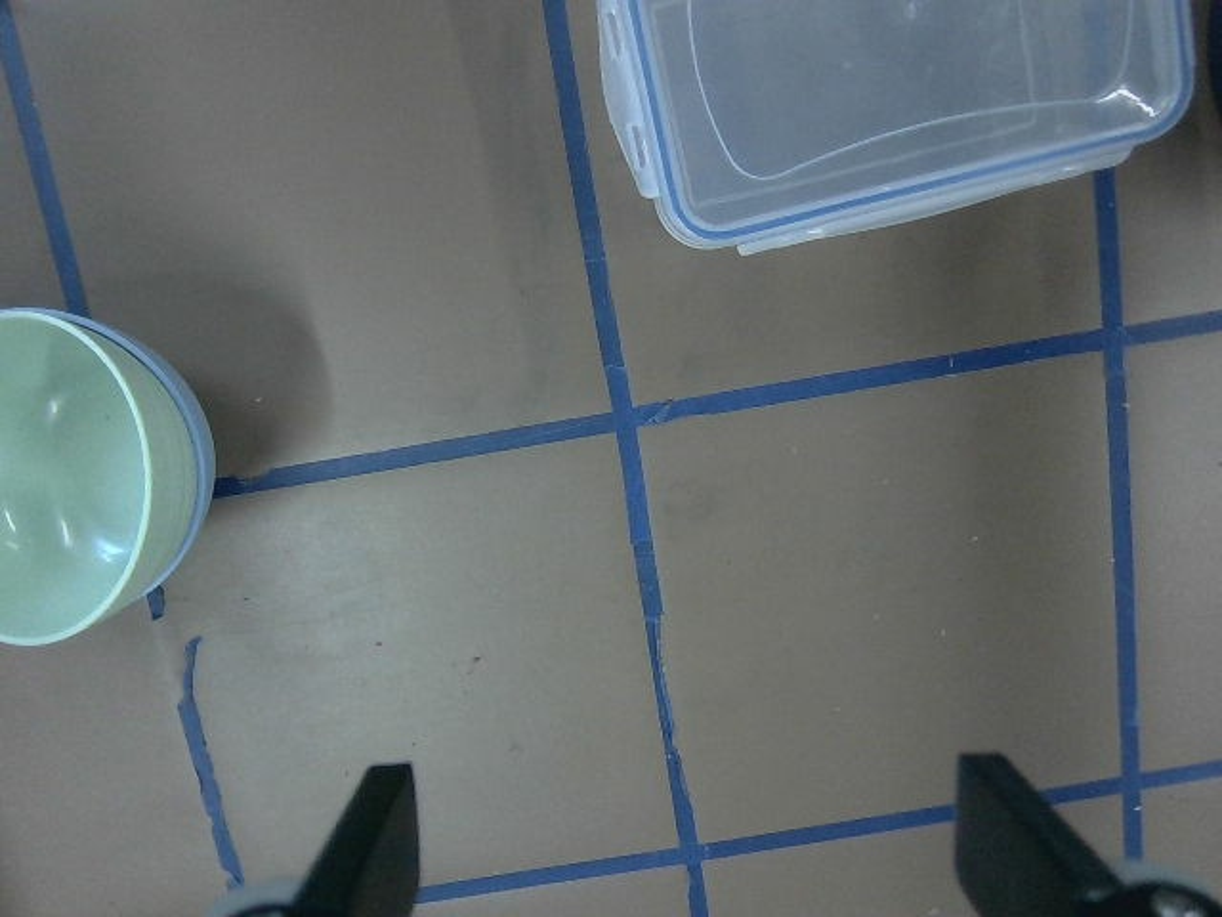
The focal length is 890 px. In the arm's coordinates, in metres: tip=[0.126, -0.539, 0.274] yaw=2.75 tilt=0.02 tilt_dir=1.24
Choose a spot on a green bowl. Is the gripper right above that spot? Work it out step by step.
Green bowl: at (100, 469)
Going straight down, the gripper lands at: (639, 498)
Offset right in the picture ≈ -0.261 m
Offset up in the picture ≈ 0.023 m
Picture right, in the arm's axes = (cos(yaw), sin(yaw)) = (cos(2.75), sin(2.75)) = (-0.924, 0.382)
Picture up, in the arm's axes = (-sin(yaw), cos(yaw)) = (-0.382, -0.924)
Move = offset right · picture right + offset up · picture up = -0.261 · (-0.924, 0.382) + 0.023 · (-0.382, -0.924) = (0.232, -0.121) m
Target = tip + move = (0.126, -0.539) + (0.232, -0.121) = (0.358, -0.660) m
Length of the move = √(0.232² + (-0.121)²) = 0.262 m
Lined up (within 0.02 m)? 0.262 ≥ 0.02, so no
